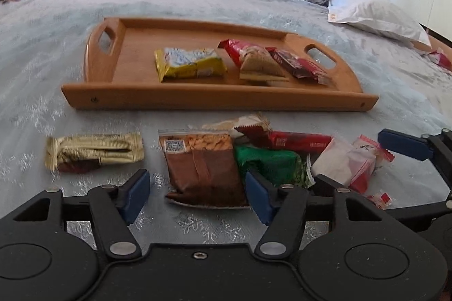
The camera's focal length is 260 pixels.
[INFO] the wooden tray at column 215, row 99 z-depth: 246 mm
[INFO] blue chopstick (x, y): blue chopstick not found
